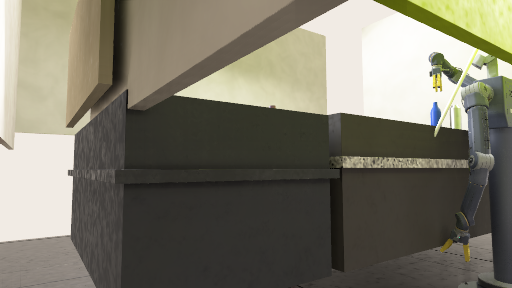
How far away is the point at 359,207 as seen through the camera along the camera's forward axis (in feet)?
5.004

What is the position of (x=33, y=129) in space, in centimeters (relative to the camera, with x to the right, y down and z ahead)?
(-291.9, -19.0, 424.9)

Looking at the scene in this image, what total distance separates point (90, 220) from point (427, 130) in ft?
6.120

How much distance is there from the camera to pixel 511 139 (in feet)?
6.447

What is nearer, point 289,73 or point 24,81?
point 24,81

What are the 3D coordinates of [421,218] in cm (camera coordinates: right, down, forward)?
(92.9, 41.8, 181.7)

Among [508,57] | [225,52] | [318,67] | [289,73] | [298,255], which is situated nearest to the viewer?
[225,52]

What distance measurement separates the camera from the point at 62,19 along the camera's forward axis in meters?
4.521

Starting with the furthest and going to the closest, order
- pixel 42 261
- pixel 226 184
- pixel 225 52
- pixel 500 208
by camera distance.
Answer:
pixel 42 261, pixel 500 208, pixel 226 184, pixel 225 52

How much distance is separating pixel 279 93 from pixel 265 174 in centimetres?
558.3

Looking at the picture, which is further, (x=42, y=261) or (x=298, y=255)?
(x=42, y=261)

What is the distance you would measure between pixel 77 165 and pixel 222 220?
1.323 metres

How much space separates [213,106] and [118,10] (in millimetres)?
480

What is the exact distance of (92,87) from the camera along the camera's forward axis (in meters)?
1.068

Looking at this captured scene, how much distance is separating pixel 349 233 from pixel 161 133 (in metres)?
0.962

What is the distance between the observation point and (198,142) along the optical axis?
1.085 metres

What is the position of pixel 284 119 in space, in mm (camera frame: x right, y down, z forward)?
(115, -98, 1302)

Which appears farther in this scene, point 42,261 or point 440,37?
point 440,37

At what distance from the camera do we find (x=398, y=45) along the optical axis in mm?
5086

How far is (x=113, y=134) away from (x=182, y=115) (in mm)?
255

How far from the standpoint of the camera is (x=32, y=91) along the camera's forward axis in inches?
168.12

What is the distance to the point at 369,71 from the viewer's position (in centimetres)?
551.3

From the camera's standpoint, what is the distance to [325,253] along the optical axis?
1.381 metres
